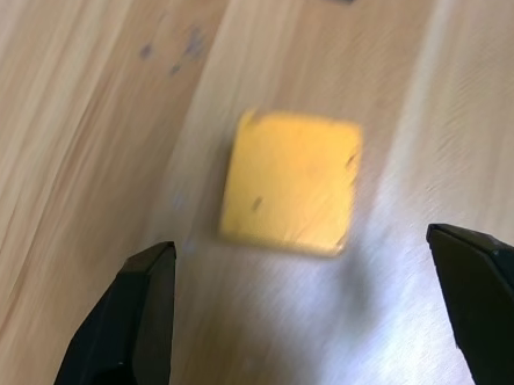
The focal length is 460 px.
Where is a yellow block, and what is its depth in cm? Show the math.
Position in the image: (289, 190)
Opposite edges: (281, 246), (302, 116)
Apparent span = √((302 - 281)² + (246 - 116)²) = 132 px
Actual span ≈ 4.2 cm
Depth = focal length · actual span / apparent span = 460 · 4.2 / 132 = 14.6 cm
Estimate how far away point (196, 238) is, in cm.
18.2
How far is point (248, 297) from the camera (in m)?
0.179
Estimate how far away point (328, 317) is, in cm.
17.7
